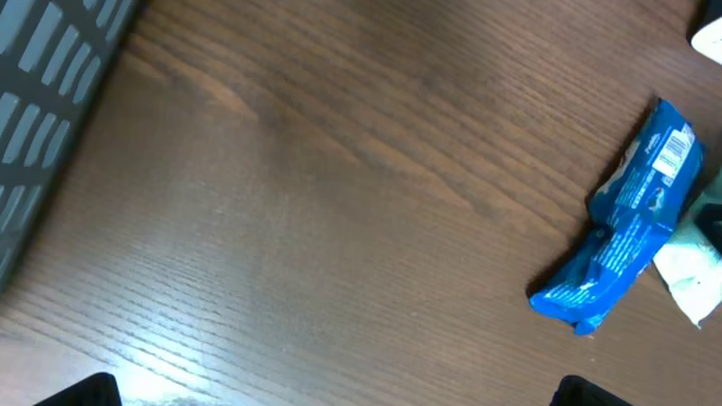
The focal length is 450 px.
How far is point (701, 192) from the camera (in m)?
0.350
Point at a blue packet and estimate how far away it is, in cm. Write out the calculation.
Position in the image: (637, 202)
Opposite edges: (560, 319), (692, 129)
Size in pixels = sqrt((692 - 560)**2 + (319 - 129)**2) = 231 px
Actual size ~ 16.0 cm
Distance from the camera = focal length * actual size / size in pixels = 450 * 16.0 / 231 = 31.2 cm
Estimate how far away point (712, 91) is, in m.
0.350
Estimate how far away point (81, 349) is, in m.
0.279
